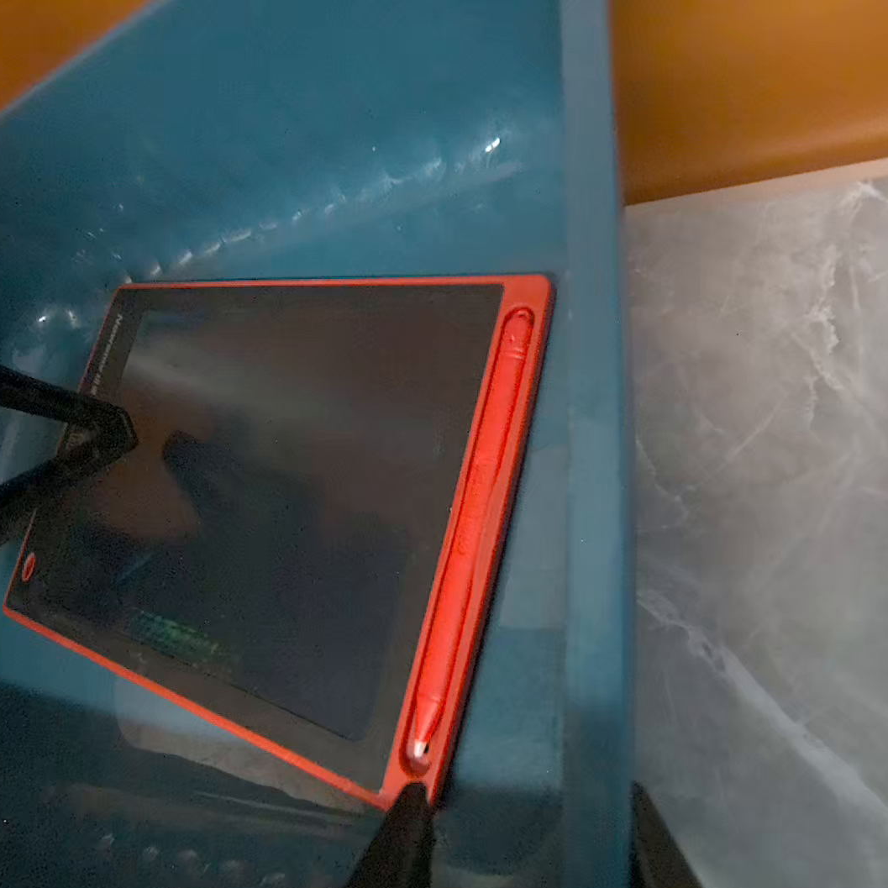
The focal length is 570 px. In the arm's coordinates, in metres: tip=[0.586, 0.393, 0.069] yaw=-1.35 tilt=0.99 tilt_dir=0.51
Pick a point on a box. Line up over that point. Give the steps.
Box: at (258, 149)
Where the gripper would land: (610, 810)
Offset right in the picture ~ -0.092 m
Offset up in the picture ~ 0.188 m
Picture right, in the arm's axes = (cos(yaw), sin(yaw)) = (cos(-1.35), sin(-1.35)) = (0.219, -0.976)
Picture up, in the arm's axes = (-sin(yaw), cos(yaw)) = (0.976, 0.219)
Move = offset right * picture right + offset up * picture up = -0.092 * (0.219, -0.976) + 0.188 * (0.976, 0.219) = (0.163, 0.131) m
Target = tip + move = (0.586, 0.393) + (0.163, 0.131) = (0.749, 0.524) m
Distance to move = sqrt(0.163**2 + 0.131**2) = 0.209 m
Lined up already (within 0.02 m)? 0.209 >= 0.02, so no
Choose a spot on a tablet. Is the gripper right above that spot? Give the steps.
Tablet: at (275, 487)
Where the gripper would land: (610, 810)
Offset right in the picture ~ -0.096 m
Offset up in the picture ~ 0.085 m
Picture right, in the arm's axes = (cos(yaw), sin(yaw)) = (cos(-1.35), sin(-1.35)) = (0.219, -0.976)
Picture up, in the arm's axes = (-sin(yaw), cos(yaw)) = (0.976, 0.219)
Move = offset right * picture right + offset up * picture up = -0.096 * (0.219, -0.976) + 0.085 * (0.976, 0.219) = (0.062, 0.112) m
Target = tip + move = (0.586, 0.393) + (0.062, 0.112) = (0.648, 0.505) m
Distance to move = sqrt(0.062**2 + 0.112**2) = 0.128 m
Lined up (within 0.02 m)? 0.128 >= 0.02, so no
